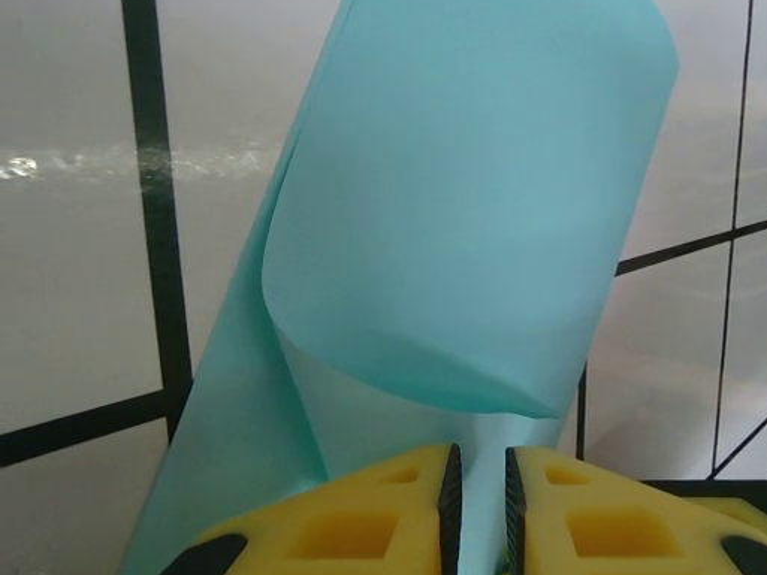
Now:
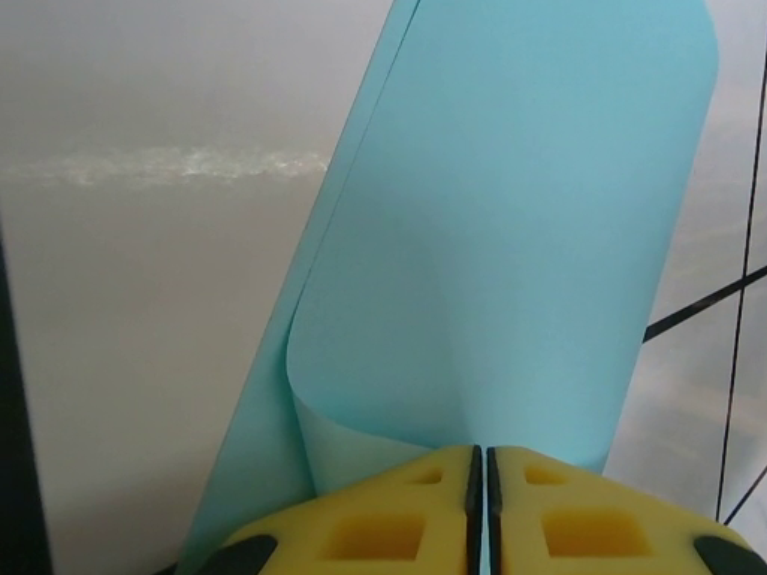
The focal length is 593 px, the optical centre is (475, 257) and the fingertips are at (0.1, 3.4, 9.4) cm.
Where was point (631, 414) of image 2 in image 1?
[604, 351]
